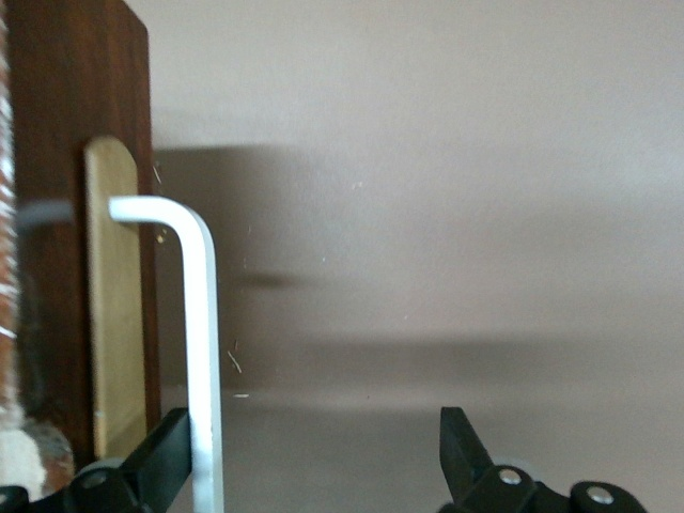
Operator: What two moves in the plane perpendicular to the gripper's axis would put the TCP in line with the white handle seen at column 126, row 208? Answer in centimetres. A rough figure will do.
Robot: Left: 7 cm; up: 8 cm
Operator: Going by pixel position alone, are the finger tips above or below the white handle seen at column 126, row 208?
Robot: Below
